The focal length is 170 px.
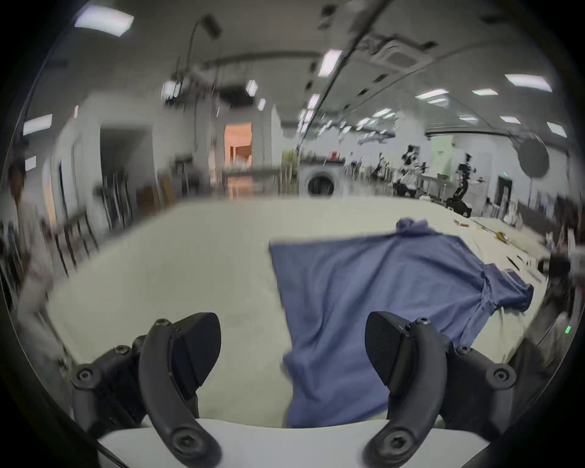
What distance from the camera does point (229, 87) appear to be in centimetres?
405.2

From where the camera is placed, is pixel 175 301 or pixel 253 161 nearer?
pixel 175 301

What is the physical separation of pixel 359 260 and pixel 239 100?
266.99 inches

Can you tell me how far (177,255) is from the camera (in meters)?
0.46

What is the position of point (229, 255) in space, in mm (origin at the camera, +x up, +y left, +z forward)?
(-61, 182, 469)

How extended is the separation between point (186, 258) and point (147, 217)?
423.5 cm

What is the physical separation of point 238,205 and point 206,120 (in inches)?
257.13

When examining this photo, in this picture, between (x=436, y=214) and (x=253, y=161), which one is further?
(x=253, y=161)

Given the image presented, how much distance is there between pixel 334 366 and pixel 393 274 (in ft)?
0.89

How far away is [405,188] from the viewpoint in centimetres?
421.1

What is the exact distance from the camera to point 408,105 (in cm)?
475.2

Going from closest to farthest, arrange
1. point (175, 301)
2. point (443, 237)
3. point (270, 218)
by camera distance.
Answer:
point (175, 301), point (443, 237), point (270, 218)

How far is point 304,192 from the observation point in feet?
7.21

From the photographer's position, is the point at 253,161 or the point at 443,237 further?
the point at 253,161

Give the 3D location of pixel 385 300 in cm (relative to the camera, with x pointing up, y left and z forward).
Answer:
(-13.2, -18.3, 29.4)

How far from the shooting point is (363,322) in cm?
25.5

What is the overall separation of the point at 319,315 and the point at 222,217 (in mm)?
684

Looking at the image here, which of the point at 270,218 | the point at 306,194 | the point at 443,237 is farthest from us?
the point at 306,194

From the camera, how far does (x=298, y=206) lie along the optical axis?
0.93 m

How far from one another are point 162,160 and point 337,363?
6317 millimetres

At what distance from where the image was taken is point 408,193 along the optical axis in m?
4.28

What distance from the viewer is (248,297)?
32.3 centimetres

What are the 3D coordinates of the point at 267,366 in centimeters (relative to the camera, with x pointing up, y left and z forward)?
(-18.5, 3.6, 19.3)
